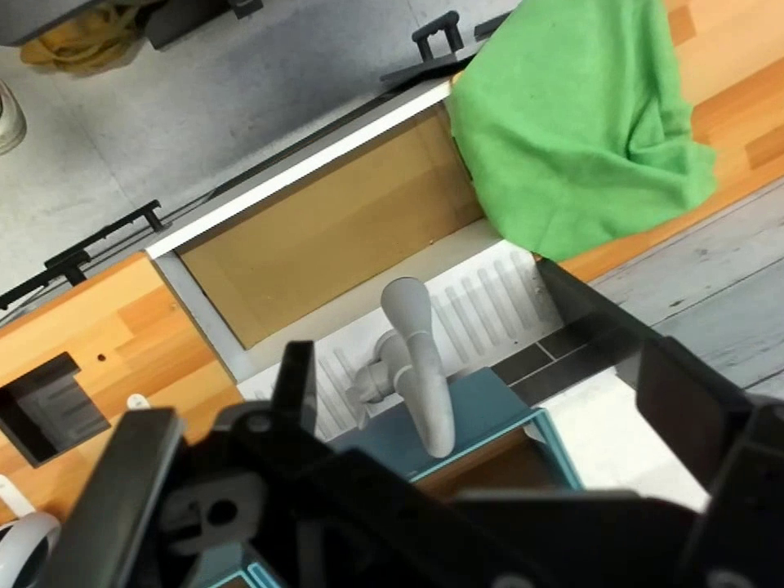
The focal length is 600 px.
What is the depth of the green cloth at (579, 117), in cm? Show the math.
Actual span ≈ 20.0 cm
Opposite edges: (462, 157), (680, 83)
Span in the image = sqrt((680 - 462)^2 + (157 - 83)^2) = 230 px
Distance from the camera = focal length * actual span / span in the image = 600 * 20.0 / 230 = 52.2 cm
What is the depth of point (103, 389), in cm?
59.8
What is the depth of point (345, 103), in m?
1.079
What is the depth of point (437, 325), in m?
0.620
